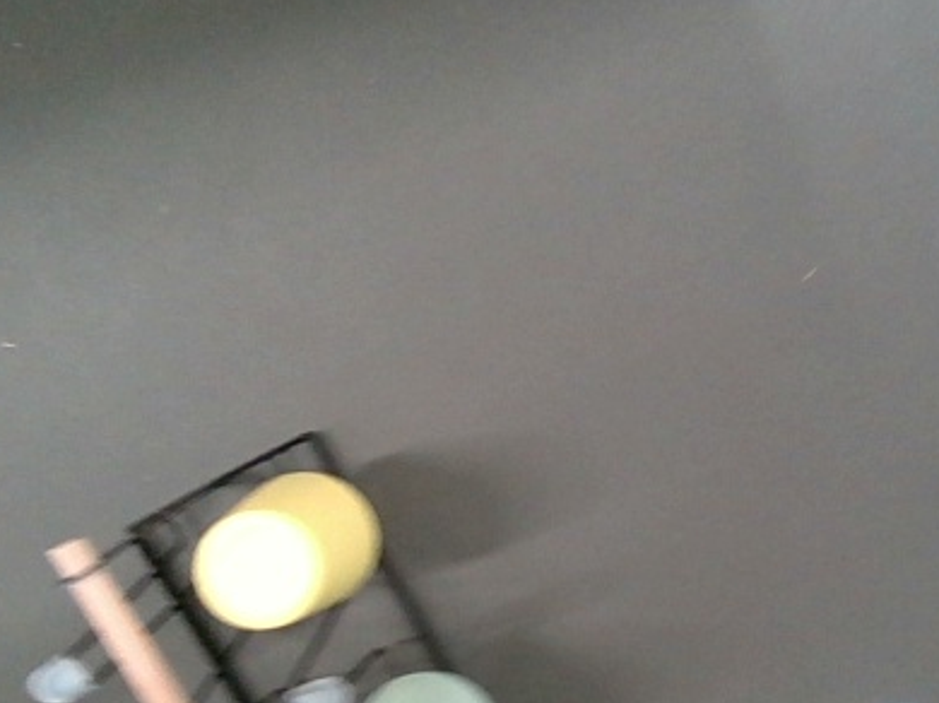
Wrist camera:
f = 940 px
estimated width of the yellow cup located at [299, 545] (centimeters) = 7.0
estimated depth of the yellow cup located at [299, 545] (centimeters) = 43.7
